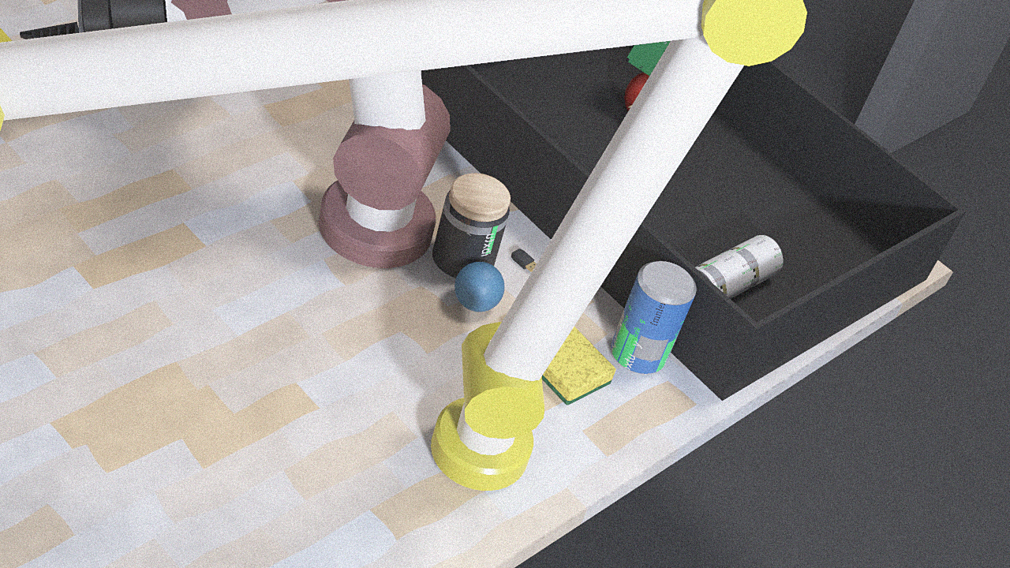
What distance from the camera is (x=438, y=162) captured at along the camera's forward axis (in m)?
1.848

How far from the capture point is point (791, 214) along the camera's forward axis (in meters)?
1.921

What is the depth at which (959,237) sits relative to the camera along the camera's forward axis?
9.956 feet

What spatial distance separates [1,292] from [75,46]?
49.4 cm

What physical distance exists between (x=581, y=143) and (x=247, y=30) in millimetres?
856

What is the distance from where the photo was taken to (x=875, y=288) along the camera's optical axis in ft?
5.796

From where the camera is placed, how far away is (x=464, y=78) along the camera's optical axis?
1808 millimetres

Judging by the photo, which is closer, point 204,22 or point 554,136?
point 204,22

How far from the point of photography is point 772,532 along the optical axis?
7.784ft

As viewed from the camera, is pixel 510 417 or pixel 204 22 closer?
pixel 204 22

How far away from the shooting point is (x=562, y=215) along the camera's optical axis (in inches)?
69.18

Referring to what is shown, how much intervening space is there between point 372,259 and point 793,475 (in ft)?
3.525

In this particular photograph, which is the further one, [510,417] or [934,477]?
[934,477]

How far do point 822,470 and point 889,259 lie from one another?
0.843m

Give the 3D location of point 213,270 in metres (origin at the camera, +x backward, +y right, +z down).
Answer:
(-1.635, -0.324, -0.015)

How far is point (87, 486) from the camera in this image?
1400 mm

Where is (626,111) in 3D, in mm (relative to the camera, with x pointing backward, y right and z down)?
(-2004, 165, -235)
